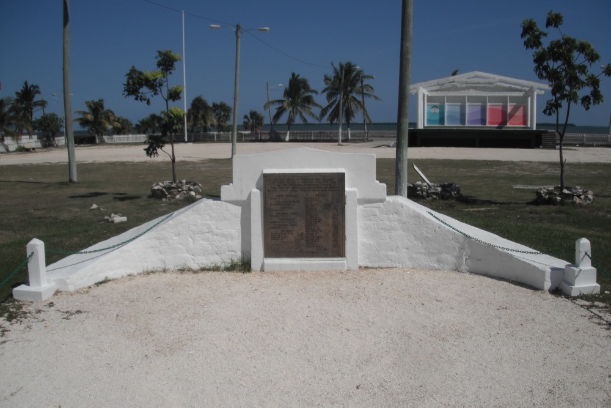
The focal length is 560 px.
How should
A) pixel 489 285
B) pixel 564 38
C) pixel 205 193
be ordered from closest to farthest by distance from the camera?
pixel 489 285, pixel 564 38, pixel 205 193

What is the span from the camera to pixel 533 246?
8.95 m

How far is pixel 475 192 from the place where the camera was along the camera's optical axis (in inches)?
631

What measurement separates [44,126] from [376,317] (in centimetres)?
5938

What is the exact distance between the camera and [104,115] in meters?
62.8

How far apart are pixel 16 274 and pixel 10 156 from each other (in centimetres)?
3365

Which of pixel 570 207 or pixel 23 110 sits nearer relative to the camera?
pixel 570 207

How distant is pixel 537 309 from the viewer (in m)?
6.16

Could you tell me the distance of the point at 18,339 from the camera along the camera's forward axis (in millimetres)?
5555

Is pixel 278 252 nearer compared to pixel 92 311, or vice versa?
pixel 92 311

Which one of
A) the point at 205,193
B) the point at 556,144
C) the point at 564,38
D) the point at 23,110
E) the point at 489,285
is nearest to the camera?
the point at 489,285

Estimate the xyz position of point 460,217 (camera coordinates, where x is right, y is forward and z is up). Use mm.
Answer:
(3194, 11492, -277)

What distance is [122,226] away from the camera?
1109cm

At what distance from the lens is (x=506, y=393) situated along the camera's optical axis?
4520 mm

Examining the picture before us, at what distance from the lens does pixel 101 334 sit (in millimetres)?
5680

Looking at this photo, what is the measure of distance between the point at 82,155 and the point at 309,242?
32413mm

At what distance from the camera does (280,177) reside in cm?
744

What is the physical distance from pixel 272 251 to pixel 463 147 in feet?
108

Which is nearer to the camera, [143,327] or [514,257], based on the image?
[143,327]

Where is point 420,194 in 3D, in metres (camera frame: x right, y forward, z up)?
(3.00, 14.61, 0.26)

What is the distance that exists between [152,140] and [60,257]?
635 centimetres

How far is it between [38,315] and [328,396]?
352 cm

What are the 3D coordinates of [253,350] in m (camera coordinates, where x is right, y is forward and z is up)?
(-0.50, 5.30, -1.39)
